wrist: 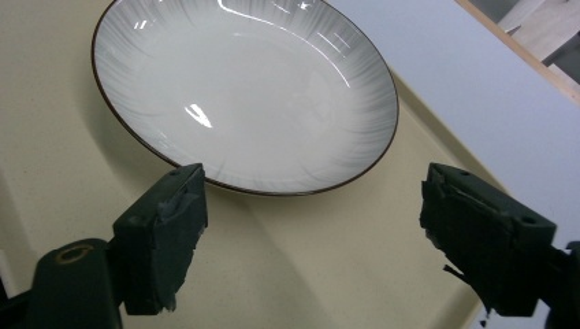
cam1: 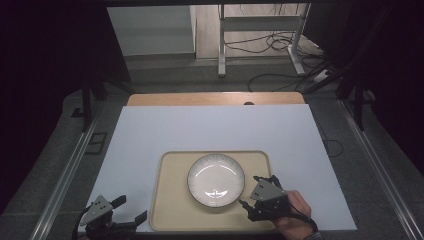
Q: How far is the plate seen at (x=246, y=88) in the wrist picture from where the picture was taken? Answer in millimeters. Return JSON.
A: {"result_mm": 206}
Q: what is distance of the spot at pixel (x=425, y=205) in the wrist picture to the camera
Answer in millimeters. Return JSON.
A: {"result_mm": 91}
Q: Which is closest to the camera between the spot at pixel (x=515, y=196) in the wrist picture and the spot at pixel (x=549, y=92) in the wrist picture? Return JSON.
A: {"result": "spot at pixel (x=515, y=196) in the wrist picture"}
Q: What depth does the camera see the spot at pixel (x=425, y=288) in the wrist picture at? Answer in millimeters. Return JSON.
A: {"result_mm": 170}
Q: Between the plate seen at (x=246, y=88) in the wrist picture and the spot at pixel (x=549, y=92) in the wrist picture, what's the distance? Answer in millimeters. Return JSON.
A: {"result_mm": 361}
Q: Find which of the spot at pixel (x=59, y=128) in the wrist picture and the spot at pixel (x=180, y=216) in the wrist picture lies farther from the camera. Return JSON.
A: {"result": "spot at pixel (x=59, y=128) in the wrist picture"}
